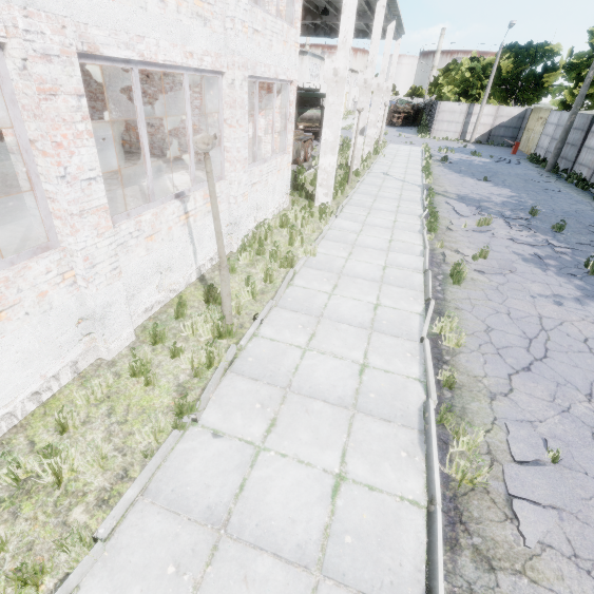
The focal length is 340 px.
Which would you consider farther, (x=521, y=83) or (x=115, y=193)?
(x=521, y=83)

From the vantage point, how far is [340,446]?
439cm

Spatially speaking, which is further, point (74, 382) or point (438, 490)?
point (74, 382)

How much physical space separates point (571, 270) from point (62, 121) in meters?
11.9

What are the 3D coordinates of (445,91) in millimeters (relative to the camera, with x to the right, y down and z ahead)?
(19233, -26717, 43202)

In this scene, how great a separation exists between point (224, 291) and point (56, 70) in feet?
11.4

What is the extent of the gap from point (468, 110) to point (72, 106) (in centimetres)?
4244

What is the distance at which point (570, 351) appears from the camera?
6462 millimetres

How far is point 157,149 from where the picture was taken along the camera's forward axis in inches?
518

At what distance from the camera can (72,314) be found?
15.3 feet

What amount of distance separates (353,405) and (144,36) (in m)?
6.12

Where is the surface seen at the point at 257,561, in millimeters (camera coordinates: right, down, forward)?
(-376, 2512, 3300)

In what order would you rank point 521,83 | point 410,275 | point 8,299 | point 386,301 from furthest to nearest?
point 521,83 > point 410,275 > point 386,301 > point 8,299

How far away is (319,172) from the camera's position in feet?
40.9

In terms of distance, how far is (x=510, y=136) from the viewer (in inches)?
1420

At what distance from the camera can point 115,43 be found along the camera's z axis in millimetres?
4273

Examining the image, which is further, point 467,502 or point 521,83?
point 521,83

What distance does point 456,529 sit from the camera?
12.1ft

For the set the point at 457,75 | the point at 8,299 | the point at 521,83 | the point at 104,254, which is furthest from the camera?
the point at 457,75

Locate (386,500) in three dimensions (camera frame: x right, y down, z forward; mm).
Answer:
(997, 2268, 3883)

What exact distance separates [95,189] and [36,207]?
2.40 feet

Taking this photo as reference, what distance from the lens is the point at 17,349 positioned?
4.04 m

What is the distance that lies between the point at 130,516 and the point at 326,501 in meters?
2.06
